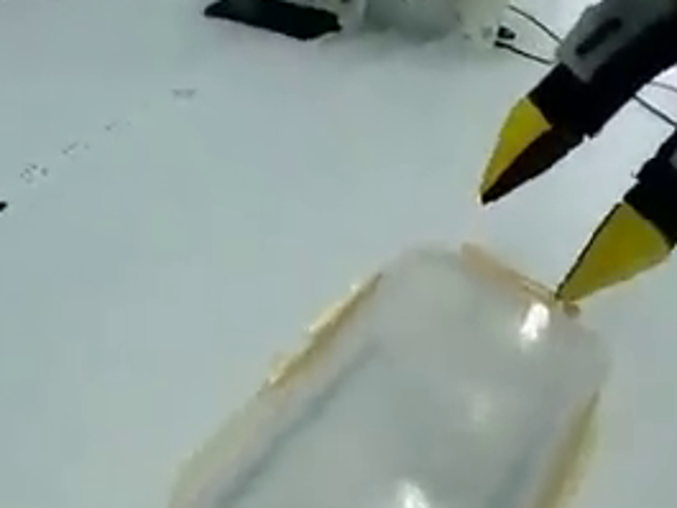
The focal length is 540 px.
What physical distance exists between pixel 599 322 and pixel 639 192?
18.6cm

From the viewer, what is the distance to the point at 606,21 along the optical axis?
0.636ft

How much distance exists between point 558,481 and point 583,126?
0.17 meters

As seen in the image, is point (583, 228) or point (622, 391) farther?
point (583, 228)

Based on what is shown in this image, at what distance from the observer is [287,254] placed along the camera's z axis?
1.098 ft

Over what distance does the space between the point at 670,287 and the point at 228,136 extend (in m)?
0.38

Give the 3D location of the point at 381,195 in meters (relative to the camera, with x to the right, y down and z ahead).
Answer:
(0.032, -0.043, 0.396)

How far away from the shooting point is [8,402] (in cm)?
22.8

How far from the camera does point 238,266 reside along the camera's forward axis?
0.32 m

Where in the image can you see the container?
(389,450)

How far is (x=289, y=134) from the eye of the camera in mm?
442

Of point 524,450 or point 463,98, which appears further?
point 463,98

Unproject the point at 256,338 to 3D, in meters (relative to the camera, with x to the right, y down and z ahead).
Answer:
(-0.043, 0.045, 0.283)

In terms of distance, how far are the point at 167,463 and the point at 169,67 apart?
42.6 cm

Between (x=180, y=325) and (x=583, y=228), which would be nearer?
(x=180, y=325)

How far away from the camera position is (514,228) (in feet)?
1.29

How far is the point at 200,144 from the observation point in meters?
0.41

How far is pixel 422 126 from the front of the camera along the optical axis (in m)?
0.49
